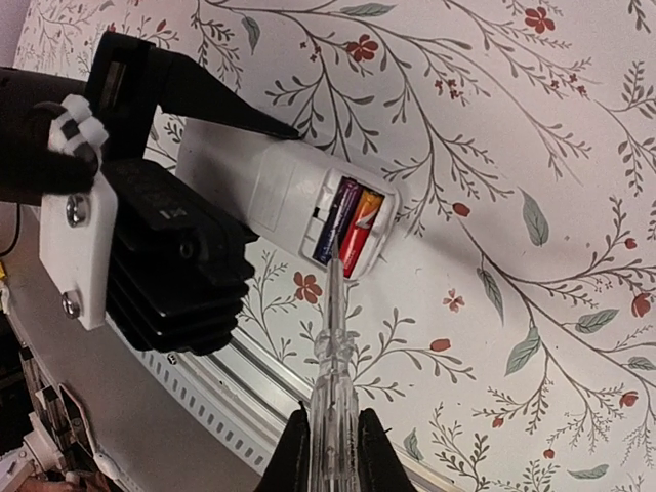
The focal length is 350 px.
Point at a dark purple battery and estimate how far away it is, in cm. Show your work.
Pixel: (346, 197)
Opposite edges: (321, 263), (353, 181)
Size in pixels = √((353 − 321)² + (263 − 181)²) = 88 px
True size ≈ 4.2 cm
Distance = focal length × true size ÷ size in pixels = 350 × 4.2 ÷ 88 = 16.7 cm
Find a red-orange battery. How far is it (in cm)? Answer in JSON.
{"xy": [370, 204], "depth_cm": 15.7}
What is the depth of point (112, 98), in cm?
10.0
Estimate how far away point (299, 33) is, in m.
0.17
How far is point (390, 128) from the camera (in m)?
0.16
